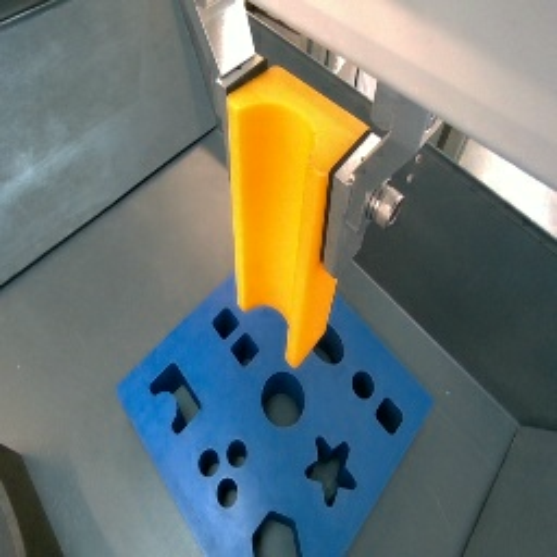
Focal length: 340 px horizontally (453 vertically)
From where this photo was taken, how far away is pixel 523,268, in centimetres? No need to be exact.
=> The depth is 31 cm.
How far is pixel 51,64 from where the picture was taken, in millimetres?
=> 436 mm, roughly.
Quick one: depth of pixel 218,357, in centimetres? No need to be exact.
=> I'd say 35 cm.
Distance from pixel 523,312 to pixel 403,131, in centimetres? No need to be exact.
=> approx 31 cm
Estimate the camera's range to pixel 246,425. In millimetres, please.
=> About 320 mm from the camera.
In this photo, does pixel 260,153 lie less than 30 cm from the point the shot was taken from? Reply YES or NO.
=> YES
